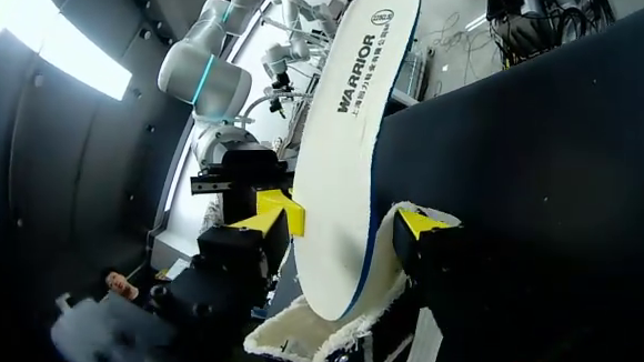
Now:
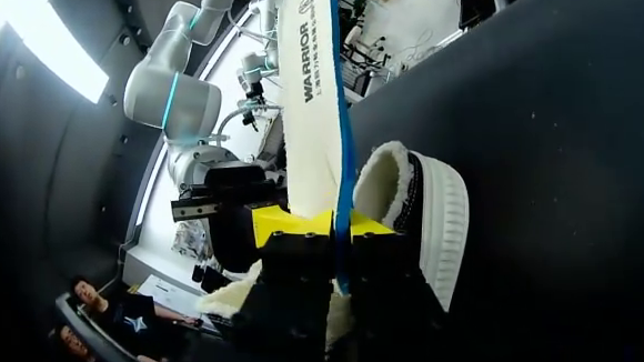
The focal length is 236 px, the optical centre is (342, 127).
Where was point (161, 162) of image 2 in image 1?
[189, 148]
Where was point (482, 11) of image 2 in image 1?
[510, 4]
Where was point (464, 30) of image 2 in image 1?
[491, 21]
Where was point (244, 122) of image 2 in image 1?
[271, 109]
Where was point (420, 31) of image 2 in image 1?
[446, 14]
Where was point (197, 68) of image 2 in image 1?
[221, 54]
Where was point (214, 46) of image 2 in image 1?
[238, 31]
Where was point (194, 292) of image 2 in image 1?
hidden
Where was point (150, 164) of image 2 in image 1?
[178, 151]
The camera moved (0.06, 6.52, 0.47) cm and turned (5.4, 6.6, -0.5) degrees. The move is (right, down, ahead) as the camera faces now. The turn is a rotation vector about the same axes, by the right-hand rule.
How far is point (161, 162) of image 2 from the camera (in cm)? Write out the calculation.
In image 1: (189, 148)
Lens distortion: too large to triangulate
Depth by eye ≈ 330.1 cm
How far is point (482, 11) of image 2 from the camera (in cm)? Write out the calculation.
In image 1: (510, 4)
Lens distortion: too large to triangulate
Depth by eye ≈ 77.1 cm
